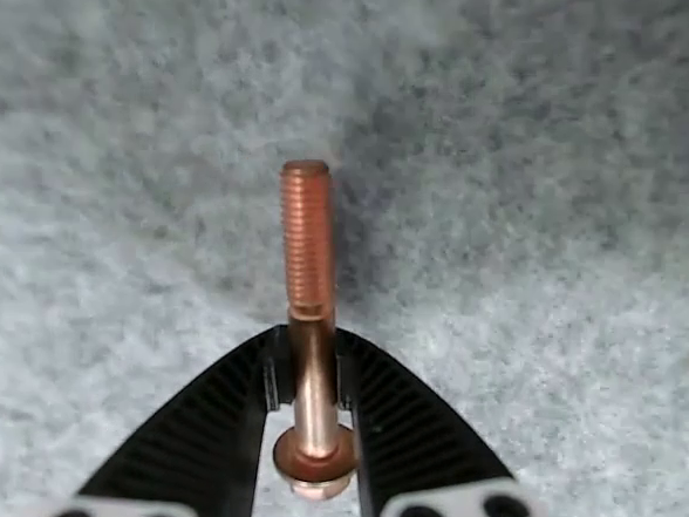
Looking at this photo, what's the depth of the bolt at (x=306, y=239)?
Answer: 11.0cm
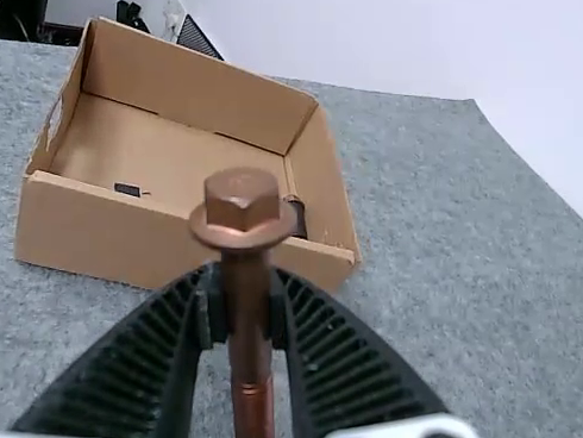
Looking at this photo, what's the depth of the copper bolt at (x=243, y=266)?
Answer: 11.3cm
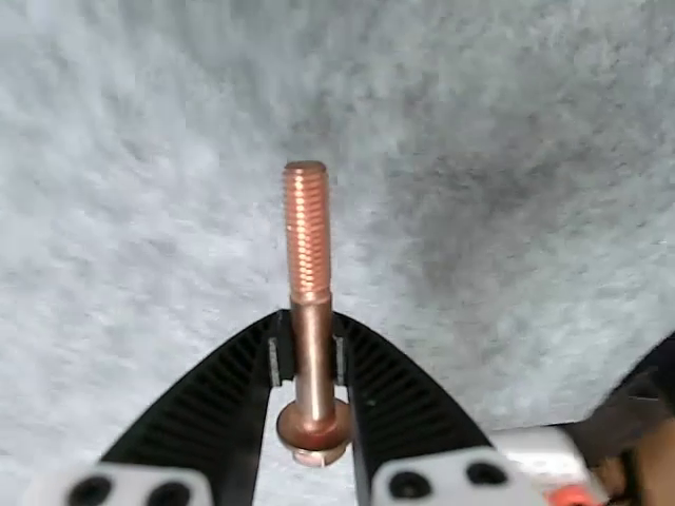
Looking at this photo, what's the depth of the copper bolt at (x=308, y=274)?
Answer: 11.4cm
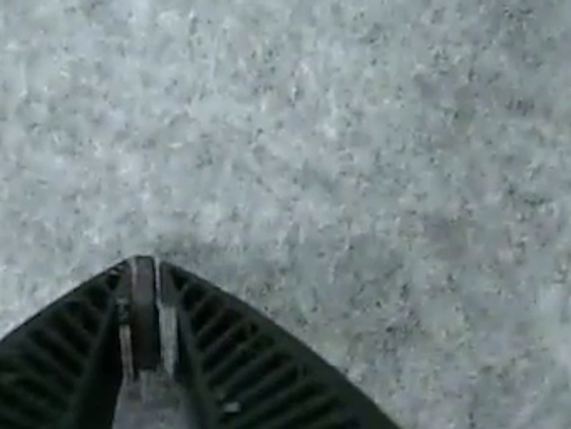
Looking at this photo, what's the depth of pixel (x=529, y=342)?
Answer: 14.5cm
